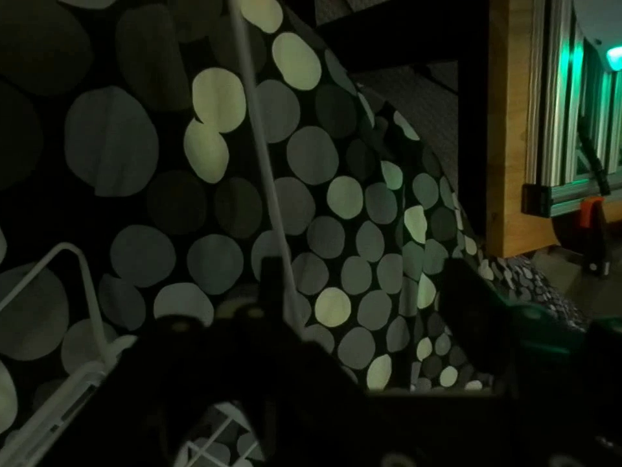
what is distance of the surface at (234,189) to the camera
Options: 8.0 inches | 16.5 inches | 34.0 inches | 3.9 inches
16.5 inches
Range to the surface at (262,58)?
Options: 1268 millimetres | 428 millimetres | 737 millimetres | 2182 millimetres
428 millimetres
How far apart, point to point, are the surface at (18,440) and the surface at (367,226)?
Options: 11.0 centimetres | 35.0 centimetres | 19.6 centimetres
35.0 centimetres
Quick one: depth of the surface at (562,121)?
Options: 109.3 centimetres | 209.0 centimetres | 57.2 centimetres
57.2 centimetres
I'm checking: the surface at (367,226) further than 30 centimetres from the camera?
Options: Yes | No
Yes
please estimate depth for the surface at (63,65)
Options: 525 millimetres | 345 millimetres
345 millimetres
